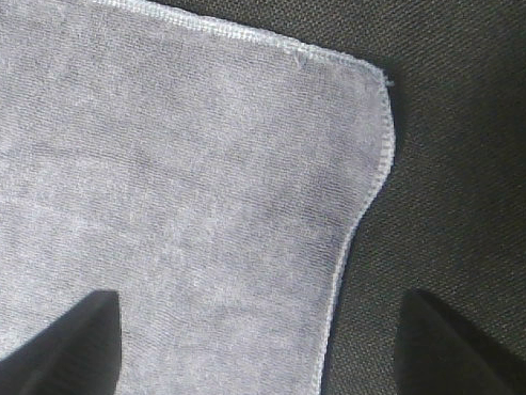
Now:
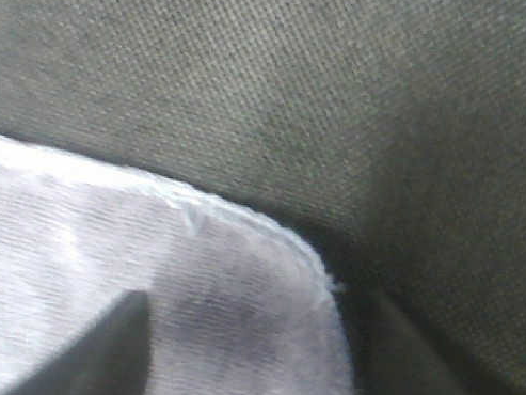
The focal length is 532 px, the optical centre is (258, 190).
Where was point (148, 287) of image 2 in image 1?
[271, 102]
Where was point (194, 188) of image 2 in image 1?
[300, 41]
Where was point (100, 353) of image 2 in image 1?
on the gripper
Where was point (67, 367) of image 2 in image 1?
on the gripper
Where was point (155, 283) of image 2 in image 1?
[275, 99]
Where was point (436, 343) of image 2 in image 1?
on the gripper
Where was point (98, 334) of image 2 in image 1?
on the gripper
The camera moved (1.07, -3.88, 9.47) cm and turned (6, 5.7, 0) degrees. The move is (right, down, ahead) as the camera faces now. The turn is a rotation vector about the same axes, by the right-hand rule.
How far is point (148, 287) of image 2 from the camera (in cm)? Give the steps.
In image 1: (271, 102)
Lens distortion: small
Corrected for the turn = (271, 102) rotated by (-6, -5.7, 0) degrees = (218, 158)
Shift in y = 158 - 287 = -129 px
Pixels from centre = 158 - 190 = -32 px
Depth = (focal length · move down - pixels from centre · move ahead) / shift = (532 · (-3.88) - (-32) · 9.47) / (-129) = (-2064.16 - (-303.04)) / (-129) = -1761.12 / (-129) = 13.7 cm
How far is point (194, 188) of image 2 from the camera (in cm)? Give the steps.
In image 1: (300, 41)
Lens distortion: small
Corrected for the turn = (300, 41) rotated by (-6, -5.7, 0) degrees = (247, 100)
Shift in y = 100 - 188 = -88 px
Pixels from centre = 100 - 190 = -90 px
Depth = (focal length · move down - pixels from centre · move ahead) / shift = (532 · (-3.88) - (-90) · 9.47) / (-88) = (-2064.16 - (-852.3)) / (-88) = -1211.86 / (-88) = 13.8 cm
